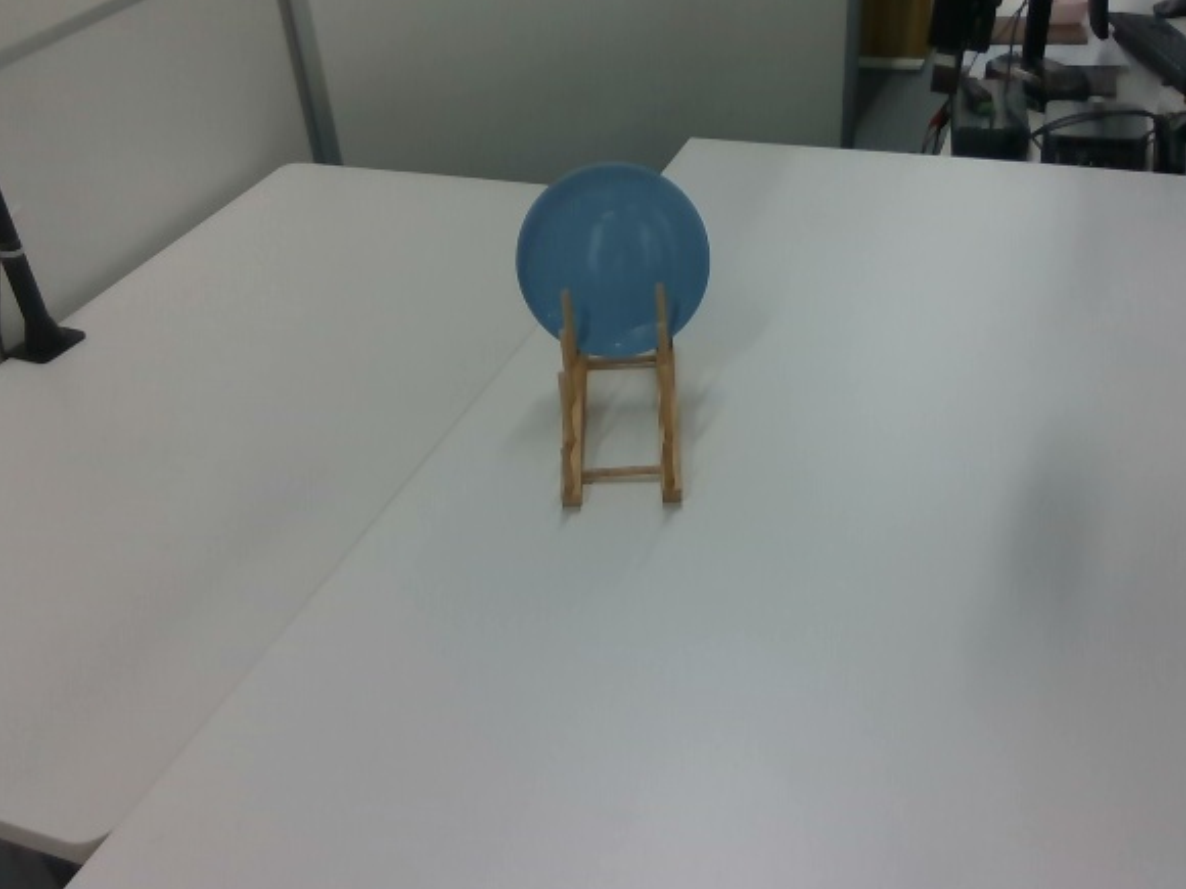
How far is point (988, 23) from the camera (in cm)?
106.7
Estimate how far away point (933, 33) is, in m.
0.98
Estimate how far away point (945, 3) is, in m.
0.96
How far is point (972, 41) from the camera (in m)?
1.08
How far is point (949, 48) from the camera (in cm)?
97.6
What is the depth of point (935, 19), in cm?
97.0
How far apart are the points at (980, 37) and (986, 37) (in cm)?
0.5
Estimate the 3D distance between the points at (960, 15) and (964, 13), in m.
0.003
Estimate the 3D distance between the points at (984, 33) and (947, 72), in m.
0.10
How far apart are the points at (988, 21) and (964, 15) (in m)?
0.12
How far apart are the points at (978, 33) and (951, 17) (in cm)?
12.8
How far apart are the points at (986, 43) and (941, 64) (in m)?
0.10
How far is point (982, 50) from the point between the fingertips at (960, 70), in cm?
4.5
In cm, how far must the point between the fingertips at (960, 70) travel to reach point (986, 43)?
4.6
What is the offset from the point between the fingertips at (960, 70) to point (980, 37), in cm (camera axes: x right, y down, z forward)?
2.3, -3.5, 1.9
